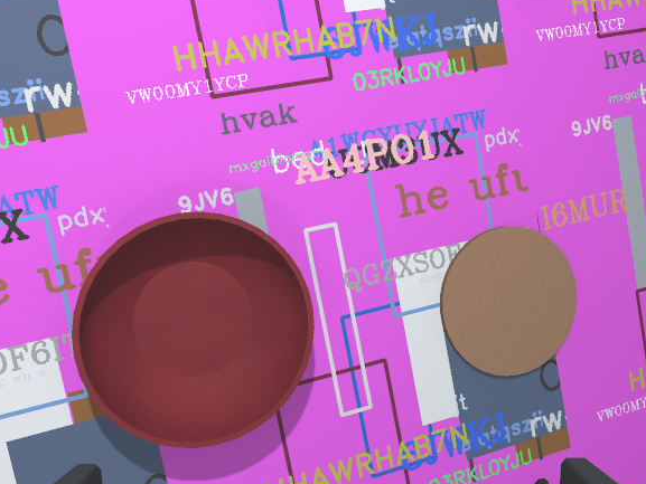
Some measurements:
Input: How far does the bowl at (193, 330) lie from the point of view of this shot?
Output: The bowl at (193, 330) is at a depth of 35.1 centimetres.
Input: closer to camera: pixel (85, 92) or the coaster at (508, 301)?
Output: Pixel (85, 92) and the coaster at (508, 301) differ in depth, and the closer of them is pixel (85, 92).
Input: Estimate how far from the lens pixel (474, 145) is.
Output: Measured from the camera, pixel (474, 145) is 39.1 centimetres away.
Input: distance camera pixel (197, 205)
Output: The image puts pixel (197, 205) at a depth of 35.3 centimetres.
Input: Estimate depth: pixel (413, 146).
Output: The estimated depth of pixel (413, 146) from the camera is 38.2 centimetres.
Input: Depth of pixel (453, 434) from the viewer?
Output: In camera coordinates, pixel (453, 434) has a depth of 39.6 centimetres.
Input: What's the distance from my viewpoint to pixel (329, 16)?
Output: Measured from the camera, pixel (329, 16) is 36.6 centimetres away.
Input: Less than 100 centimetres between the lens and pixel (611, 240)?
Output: Yes
